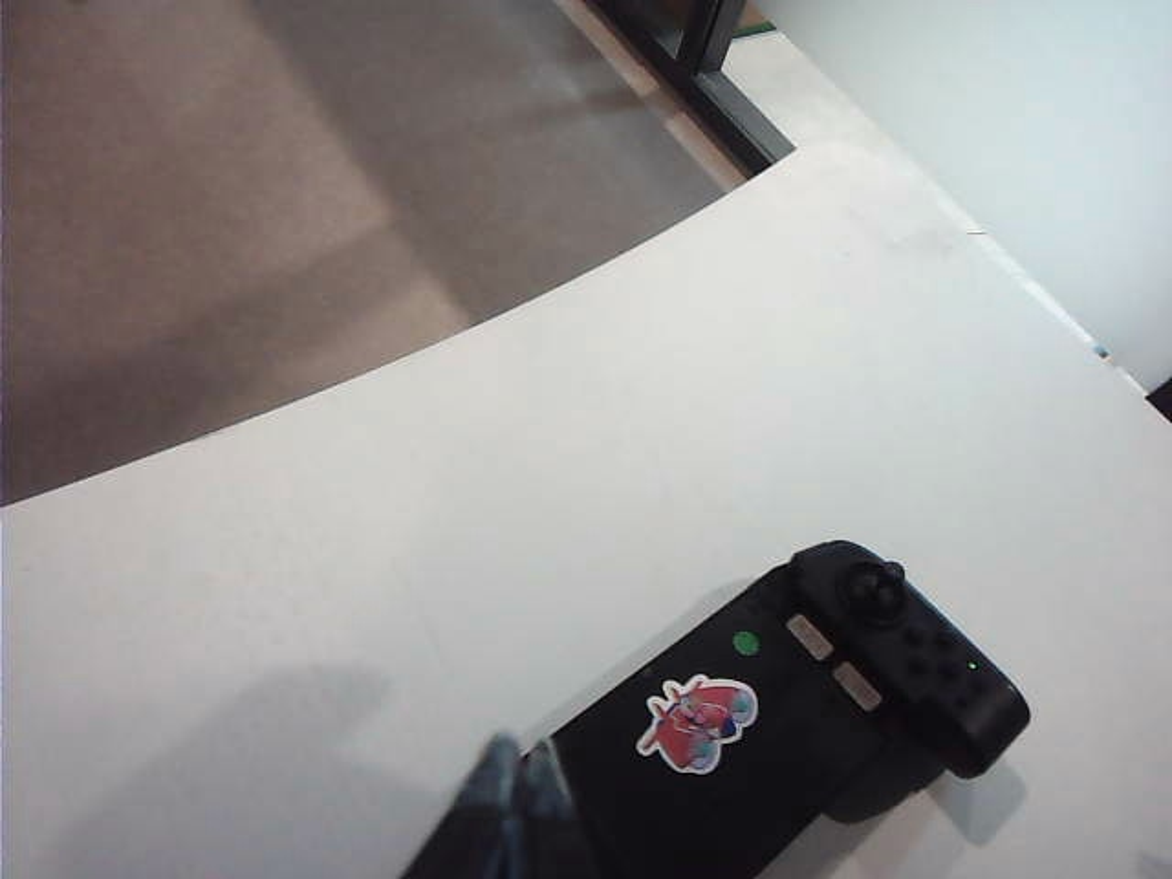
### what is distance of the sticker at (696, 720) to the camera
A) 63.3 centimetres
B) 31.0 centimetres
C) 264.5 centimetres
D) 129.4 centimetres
B

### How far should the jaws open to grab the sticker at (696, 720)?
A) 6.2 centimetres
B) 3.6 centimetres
B

